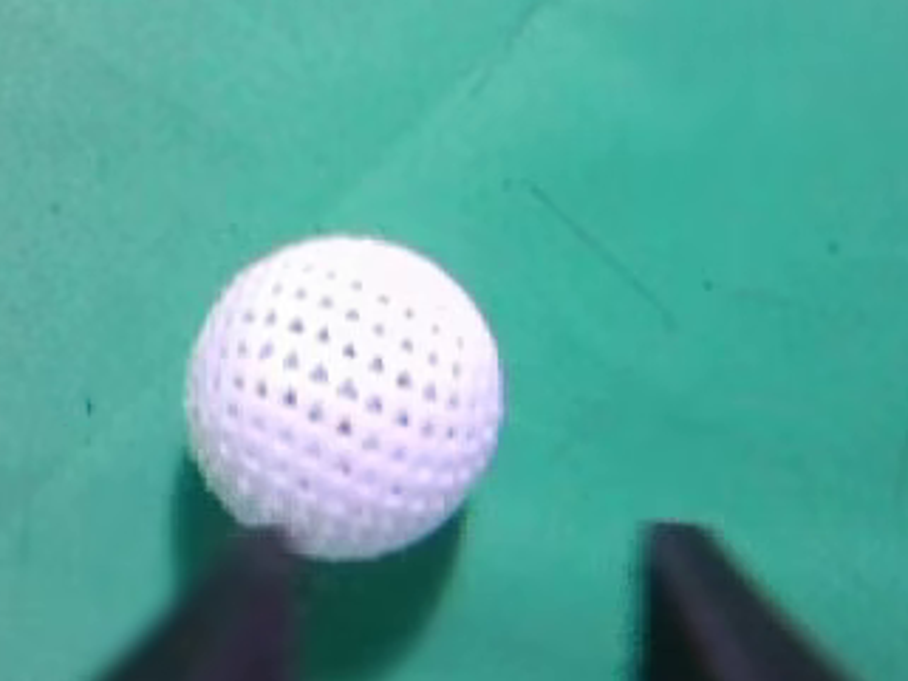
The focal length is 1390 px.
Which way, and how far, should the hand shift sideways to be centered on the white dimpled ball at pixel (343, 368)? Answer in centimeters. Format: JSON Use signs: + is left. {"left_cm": 1.5}
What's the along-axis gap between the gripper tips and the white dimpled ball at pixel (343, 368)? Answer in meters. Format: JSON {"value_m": 0.039}
